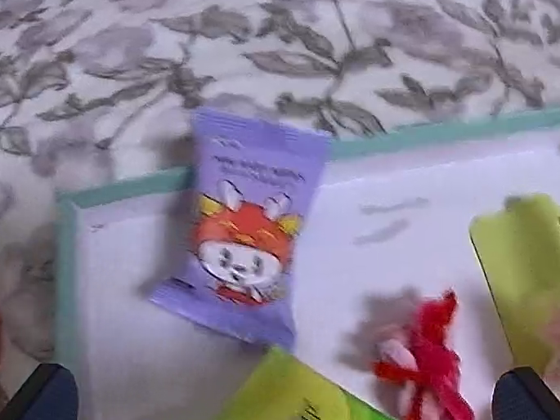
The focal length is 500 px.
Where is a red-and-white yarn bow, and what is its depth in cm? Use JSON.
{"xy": [424, 364], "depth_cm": 18.6}
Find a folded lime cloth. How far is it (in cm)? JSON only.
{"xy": [543, 266], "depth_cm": 21.9}
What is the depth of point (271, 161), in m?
0.224
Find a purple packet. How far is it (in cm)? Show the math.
Pixel: (244, 234)
Edge pixels: (219, 330), (267, 121)
Size in the image = √((267 - 219)² + (330 - 121)²) = 214 px
Actual size ≈ 9.7 cm
Depth = focal length × actual size / size in the image = 500 × 9.7 / 214 = 22.7 cm
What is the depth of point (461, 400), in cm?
17.9
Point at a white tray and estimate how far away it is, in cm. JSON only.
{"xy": [463, 230], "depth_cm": 24.2}
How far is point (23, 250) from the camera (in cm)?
25.1
